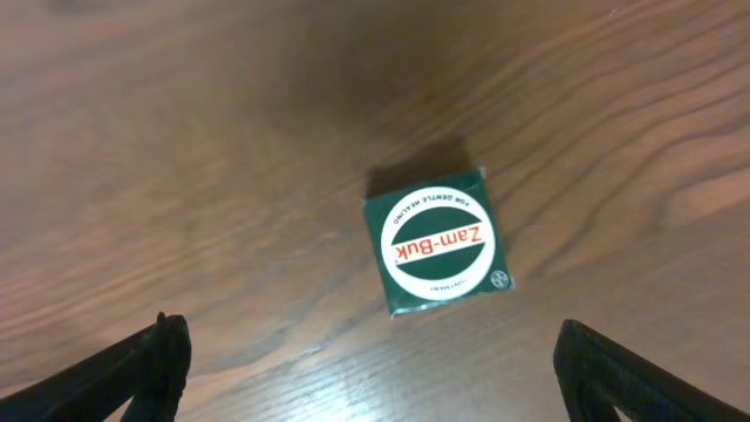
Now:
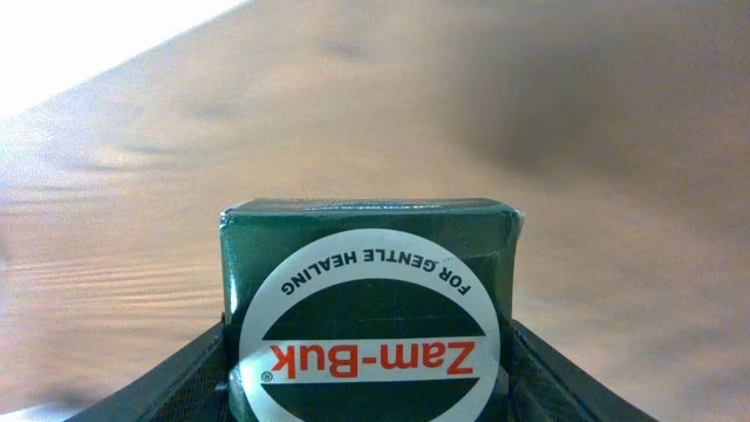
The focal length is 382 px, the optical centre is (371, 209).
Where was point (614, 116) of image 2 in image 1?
[380, 50]
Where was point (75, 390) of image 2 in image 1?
out of view
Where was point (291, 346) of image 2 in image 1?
moved
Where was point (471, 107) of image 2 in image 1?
[249, 58]
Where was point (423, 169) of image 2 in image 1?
[214, 131]
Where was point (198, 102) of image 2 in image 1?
out of view
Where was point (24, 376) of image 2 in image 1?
out of view
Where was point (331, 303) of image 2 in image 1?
moved
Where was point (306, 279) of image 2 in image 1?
moved
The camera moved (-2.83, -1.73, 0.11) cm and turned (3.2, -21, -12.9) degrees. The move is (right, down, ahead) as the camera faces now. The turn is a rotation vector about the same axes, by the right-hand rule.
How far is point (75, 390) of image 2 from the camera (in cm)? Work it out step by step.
In image 1: out of view, so can't triangulate
Depth ≈ 34.8 cm
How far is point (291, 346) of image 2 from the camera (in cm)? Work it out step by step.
In image 1: it moved, so can't triangulate
Depth ≈ 7.8 cm
